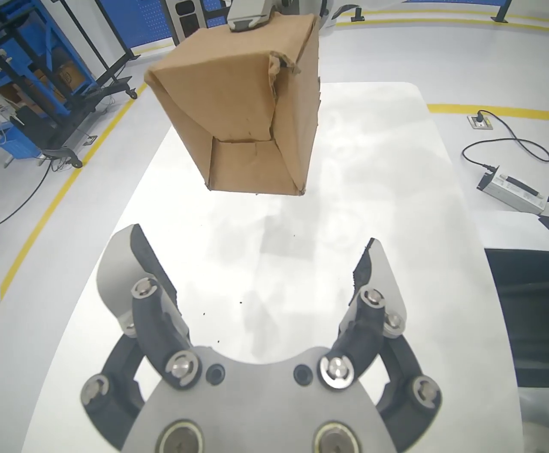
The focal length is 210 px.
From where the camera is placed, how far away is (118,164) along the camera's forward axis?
58.63 inches

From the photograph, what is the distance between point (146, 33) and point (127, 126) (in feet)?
5.788

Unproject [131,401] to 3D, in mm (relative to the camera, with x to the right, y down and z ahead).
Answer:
(-42, 55, 62)

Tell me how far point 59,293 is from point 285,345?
4.576ft

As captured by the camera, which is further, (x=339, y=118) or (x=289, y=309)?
(x=339, y=118)

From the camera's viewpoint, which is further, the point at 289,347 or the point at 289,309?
the point at 289,309

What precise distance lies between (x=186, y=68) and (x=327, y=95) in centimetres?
49.4

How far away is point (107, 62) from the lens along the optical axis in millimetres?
2386

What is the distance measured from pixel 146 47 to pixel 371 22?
2819 millimetres

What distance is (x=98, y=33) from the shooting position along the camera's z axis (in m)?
2.224

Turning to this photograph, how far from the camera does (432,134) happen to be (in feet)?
1.242

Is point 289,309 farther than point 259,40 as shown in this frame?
Yes

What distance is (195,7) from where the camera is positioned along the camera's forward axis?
17.3 centimetres

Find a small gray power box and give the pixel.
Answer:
[510, 192]

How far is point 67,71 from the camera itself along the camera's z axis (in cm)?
193.6

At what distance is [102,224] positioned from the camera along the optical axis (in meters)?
1.216

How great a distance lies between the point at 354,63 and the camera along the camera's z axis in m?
1.653

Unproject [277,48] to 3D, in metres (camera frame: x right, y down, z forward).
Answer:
(0.006, -0.074, 0.080)
